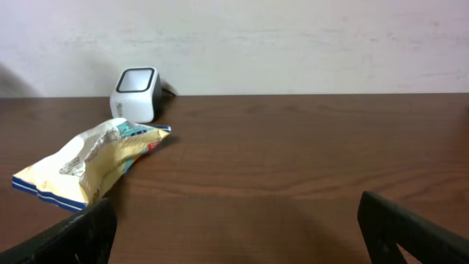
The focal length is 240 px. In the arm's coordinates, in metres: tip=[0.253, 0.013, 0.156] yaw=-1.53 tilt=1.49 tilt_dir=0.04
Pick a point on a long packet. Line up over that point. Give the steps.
Long packet: pixel (70, 178)
Going straight down, the gripper lands: below the picture
Error right in the picture ≈ -0.200 m
Error up in the picture ≈ 0.153 m
Picture right, in the arm's axes = (cos(yaw), sin(yaw)) = (cos(-1.53), sin(-1.53)) = (0.041, -0.999)
Picture up, in the arm's axes = (-sin(yaw), cos(yaw)) = (0.999, 0.041)
Move = error right × picture right + error up × picture up = -0.200 × (0.041, -0.999) + 0.153 × (0.999, 0.041) = (0.145, 0.206) m
Target = tip + move = (0.253, 0.013) + (0.145, 0.206) = (0.398, 0.219) m
Distance to move = √(0.145² + 0.206²) = 0.252 m
Already lined up (within 0.02 m)? 0.252 ≥ 0.02, so no
